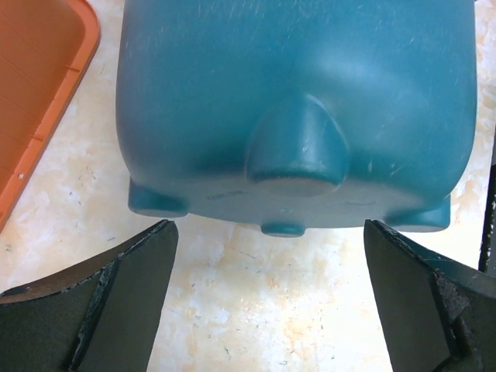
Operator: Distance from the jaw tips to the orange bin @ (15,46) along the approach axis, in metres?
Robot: 0.176 m
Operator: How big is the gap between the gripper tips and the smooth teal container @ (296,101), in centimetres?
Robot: 6.1 cm
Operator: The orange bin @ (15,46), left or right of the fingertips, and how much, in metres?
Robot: 0.204 m to the left
